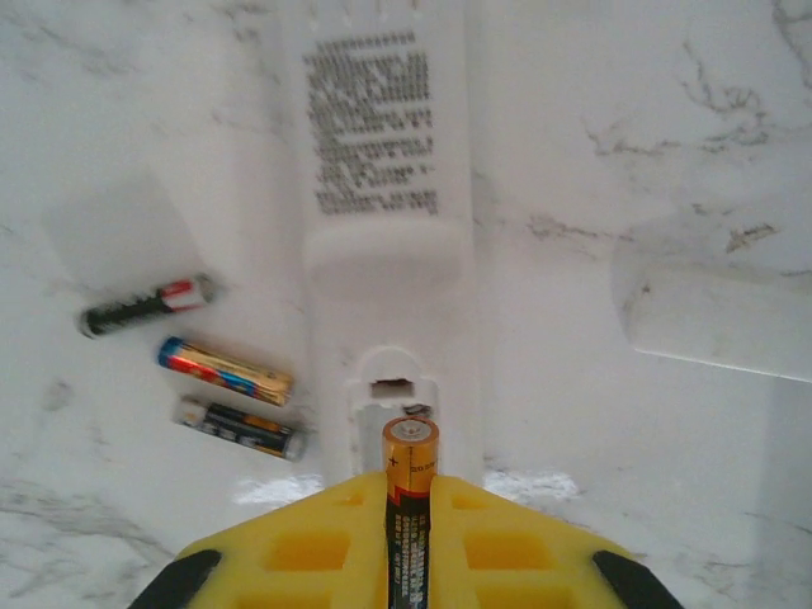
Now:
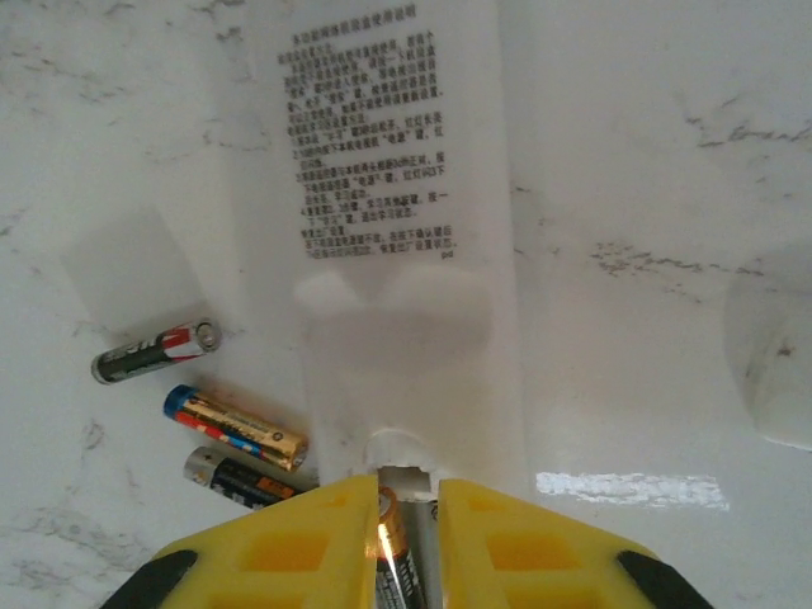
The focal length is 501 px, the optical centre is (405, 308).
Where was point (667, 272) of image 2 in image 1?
[576, 237]
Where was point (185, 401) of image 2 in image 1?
[179, 349]
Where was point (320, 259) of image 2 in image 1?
[332, 215]
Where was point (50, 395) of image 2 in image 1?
[7, 357]
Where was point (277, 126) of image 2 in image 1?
[299, 111]
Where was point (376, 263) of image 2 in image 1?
[378, 218]
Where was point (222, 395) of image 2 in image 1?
[212, 344]
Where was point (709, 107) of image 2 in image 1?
[602, 128]
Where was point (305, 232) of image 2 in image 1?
[320, 195]
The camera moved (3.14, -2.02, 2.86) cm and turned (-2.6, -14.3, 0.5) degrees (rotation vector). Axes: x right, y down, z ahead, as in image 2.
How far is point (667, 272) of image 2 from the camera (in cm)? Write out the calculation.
Same point in image 1: (576, 237)
Lens distortion: small
Without the rotation = (576, 237) rotated by (2.6, 14.3, -0.5) degrees = (734, 200)
Parallax in y = 200 − 272 = -72 px
Pixels from centre = 200 − 308 = -108 px
Depth = (focal length × move down − pixels from centre × move ahead) ÷ parallax = (501 × (-2.02) − (-108) × 2.86) ÷ (-72) = (-1012.02 − (-308.88)) ÷ (-72) = -703.14 ÷ (-72) = 9.8 cm
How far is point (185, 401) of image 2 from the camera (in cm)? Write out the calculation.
Same point in image 1: (179, 349)
Lens distortion: small
Without the rotation = (179, 349) rotated by (2.6, 14.3, -0.5) degrees = (317, 325)
Parallax in x = 317 − 185 = 132 px
Pixels from centre = 317 − 405 = -88 px
Depth = (focal length × move right − pixels from centre × move ahead) ÷ parallax = (501 × 3.14 − (-88) × 2.86) ÷ 132 = (1573.14 − (-251.68)) ÷ 132 = 1824.82 ÷ 132 = 13.8 cm
